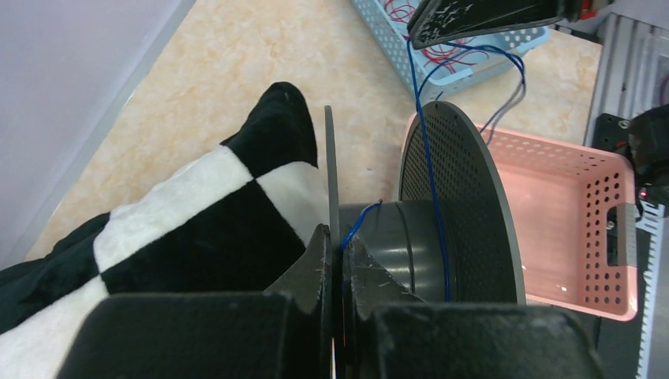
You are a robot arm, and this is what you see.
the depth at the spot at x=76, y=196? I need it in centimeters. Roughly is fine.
About 50 cm from the camera.
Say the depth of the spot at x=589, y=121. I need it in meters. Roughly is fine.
The camera is 0.55 m from the spot at x=589, y=121.
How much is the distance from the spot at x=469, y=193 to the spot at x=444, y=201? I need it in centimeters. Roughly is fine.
I get 3 cm.
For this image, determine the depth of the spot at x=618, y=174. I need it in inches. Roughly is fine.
Looks like 17 in.
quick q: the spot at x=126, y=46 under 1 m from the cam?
Yes.
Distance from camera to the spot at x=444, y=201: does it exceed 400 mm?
No.
